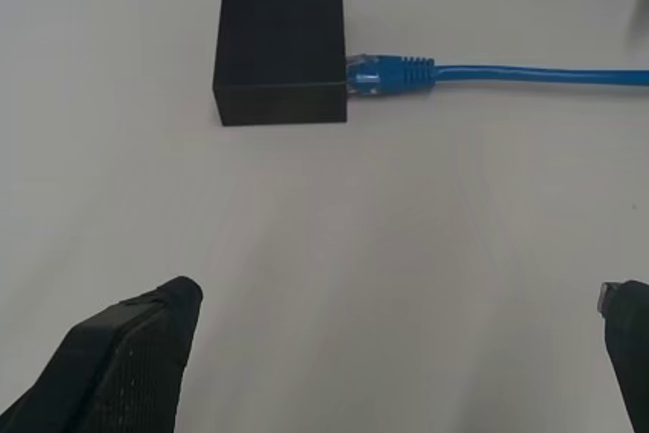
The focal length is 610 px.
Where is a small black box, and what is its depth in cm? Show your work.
Position in the image: (279, 73)
Edges: (217, 53), (345, 48)
Size in pixels = sqrt((345 - 217)^2 + (53 - 48)^2) = 128 px
Real size: about 4.2 cm
Distance from the camera = focal length * real size / size in pixels = 610 * 4.2 / 128 = 20.0 cm
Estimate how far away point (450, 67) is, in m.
0.211
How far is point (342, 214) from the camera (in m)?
0.195
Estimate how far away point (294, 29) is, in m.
0.203
